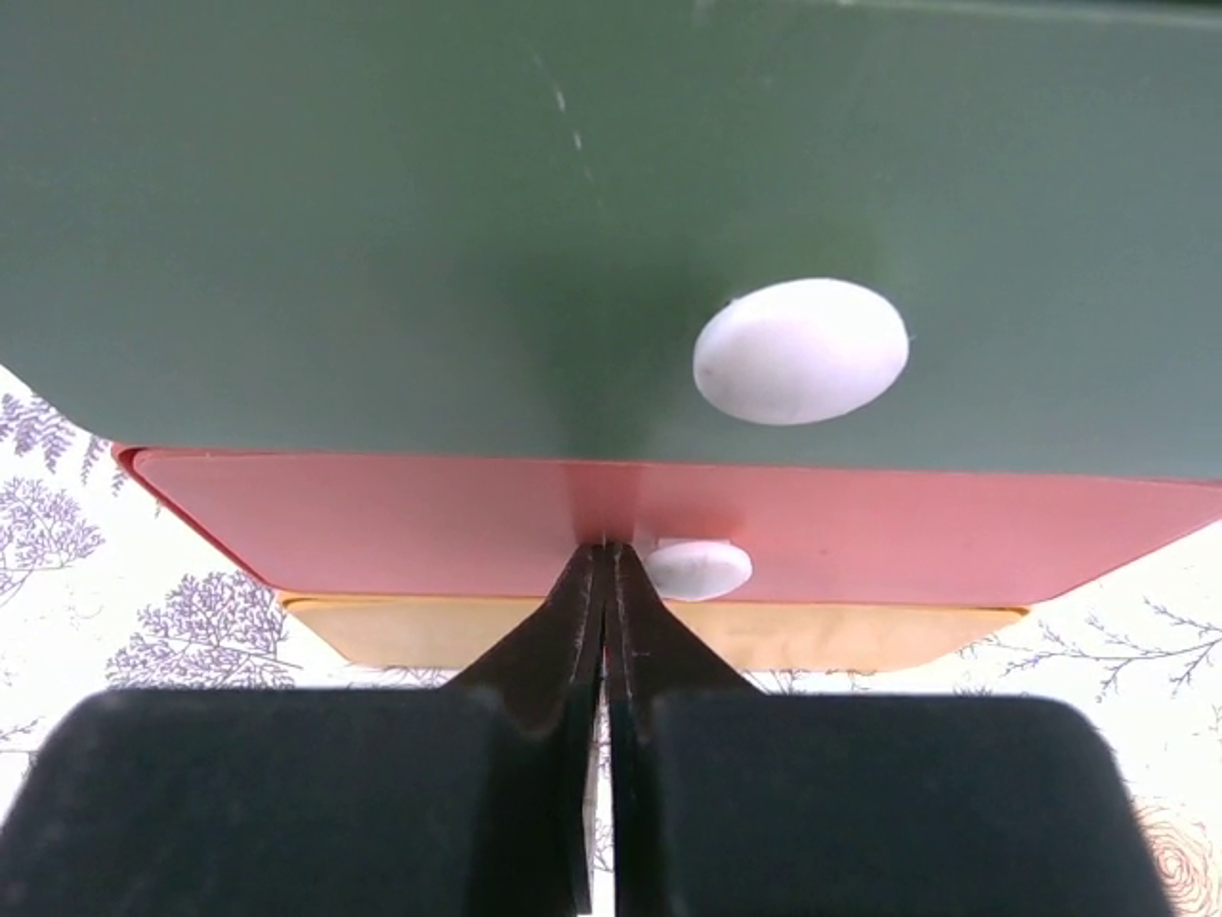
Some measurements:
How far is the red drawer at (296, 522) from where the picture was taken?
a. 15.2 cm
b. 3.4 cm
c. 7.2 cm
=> a
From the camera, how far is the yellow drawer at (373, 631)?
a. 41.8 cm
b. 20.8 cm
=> b
